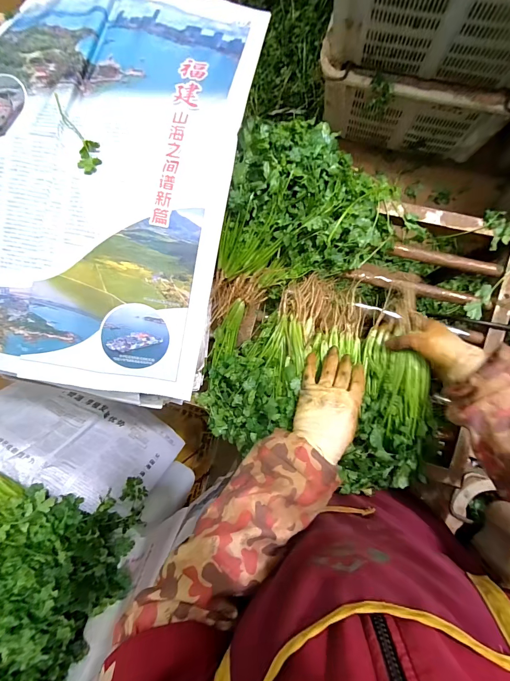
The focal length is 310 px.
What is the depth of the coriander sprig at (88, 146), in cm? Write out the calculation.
Edges: (56, 93), (86, 175)
True span ≈ 9.6 cm
Span in the image = √((86 - 56)² + (175 - 93)²) = 87 px
Depth = focal length · true span / span in the image = 310 · 9.6 / 87 = 34.2 cm
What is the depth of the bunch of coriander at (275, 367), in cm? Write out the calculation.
Edges: (196, 399), (432, 401)
True span ≈ 37.5 cm
Span in the image = √((432 - 196)² + (401 - 399)²) = 236 px
Depth = focal length · true span / span in the image = 310 · 37.5 / 236 = 49.3 cm
